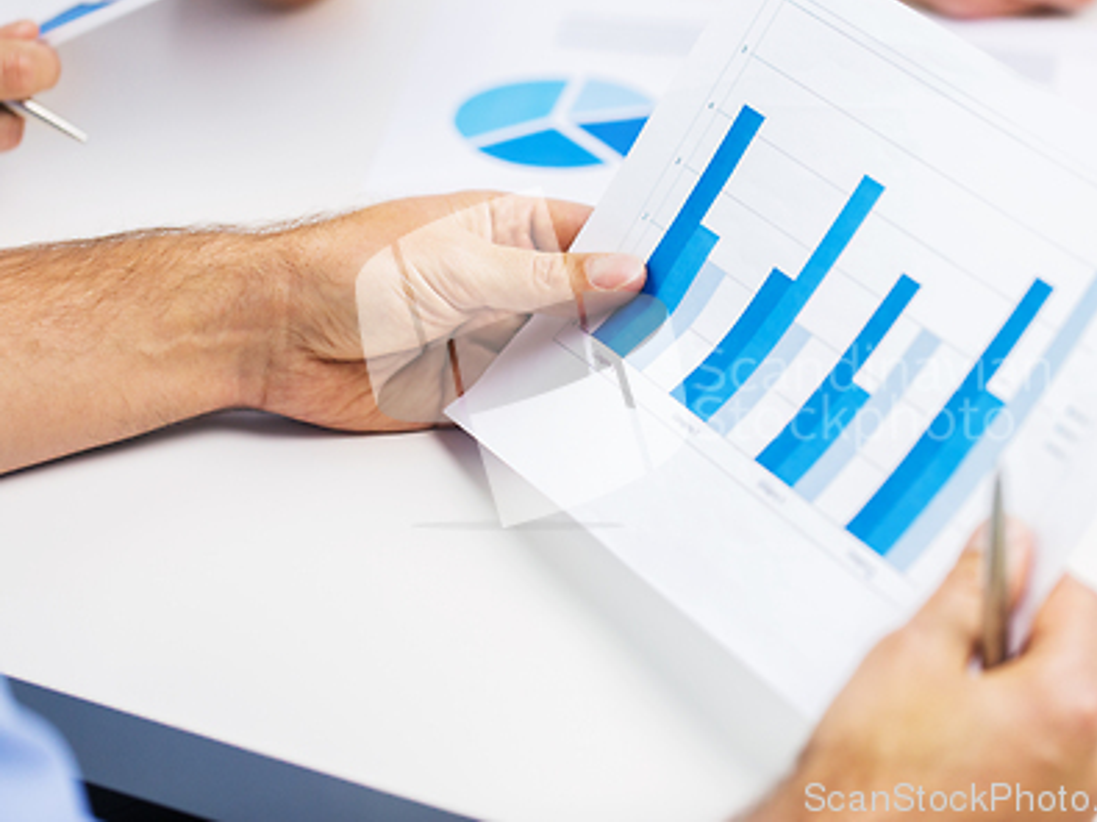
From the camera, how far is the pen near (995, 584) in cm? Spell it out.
Forty-eight centimetres

